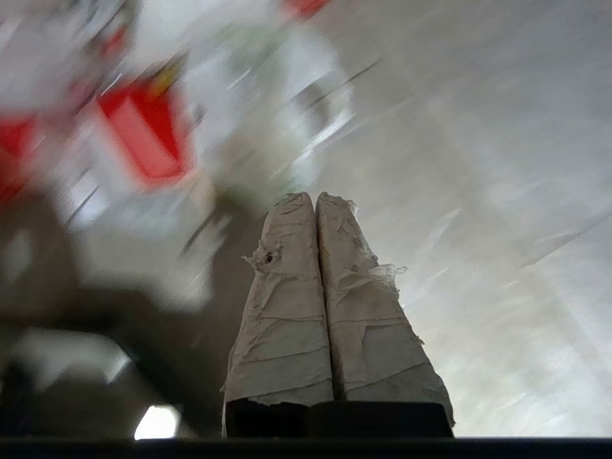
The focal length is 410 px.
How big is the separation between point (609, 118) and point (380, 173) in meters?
0.381

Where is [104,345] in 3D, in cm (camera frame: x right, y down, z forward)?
(-34.4, 19.8, 67.4)

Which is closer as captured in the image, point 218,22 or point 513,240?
point 218,22

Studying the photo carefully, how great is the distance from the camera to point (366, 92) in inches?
27.78

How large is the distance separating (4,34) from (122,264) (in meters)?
0.426

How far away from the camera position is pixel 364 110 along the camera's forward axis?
0.702 meters

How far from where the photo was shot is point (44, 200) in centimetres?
69.8

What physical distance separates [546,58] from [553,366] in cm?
50.4

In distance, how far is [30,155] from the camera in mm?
598

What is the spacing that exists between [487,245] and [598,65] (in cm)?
35.6

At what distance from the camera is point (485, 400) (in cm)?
65.8

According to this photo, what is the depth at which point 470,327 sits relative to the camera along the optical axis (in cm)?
66.7

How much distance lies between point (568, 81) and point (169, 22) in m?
0.654

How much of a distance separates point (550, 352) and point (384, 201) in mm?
351

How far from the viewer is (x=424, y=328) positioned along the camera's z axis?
0.666m

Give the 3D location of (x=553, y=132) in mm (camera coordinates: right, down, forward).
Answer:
(404, -158, 696)

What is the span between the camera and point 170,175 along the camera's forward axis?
2.069 ft

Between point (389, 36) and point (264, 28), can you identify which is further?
point (389, 36)

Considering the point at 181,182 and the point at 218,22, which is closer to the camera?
the point at 218,22

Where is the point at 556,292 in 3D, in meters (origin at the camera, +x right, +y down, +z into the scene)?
(0.398, 0.100, 0.676)

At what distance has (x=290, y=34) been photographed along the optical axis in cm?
49.7
